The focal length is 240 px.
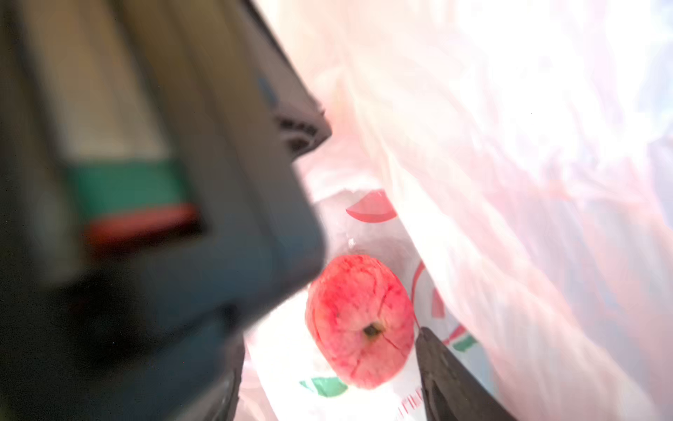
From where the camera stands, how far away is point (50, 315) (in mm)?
26

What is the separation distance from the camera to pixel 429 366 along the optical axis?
0.082 m

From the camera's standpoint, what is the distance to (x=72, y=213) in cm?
2.3

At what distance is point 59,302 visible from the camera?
0.085ft

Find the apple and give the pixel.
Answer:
(360, 320)

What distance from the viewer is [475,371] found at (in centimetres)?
13.8

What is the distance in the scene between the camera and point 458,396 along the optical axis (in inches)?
2.55

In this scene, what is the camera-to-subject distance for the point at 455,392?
0.067 metres

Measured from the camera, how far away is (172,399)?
0.125 ft
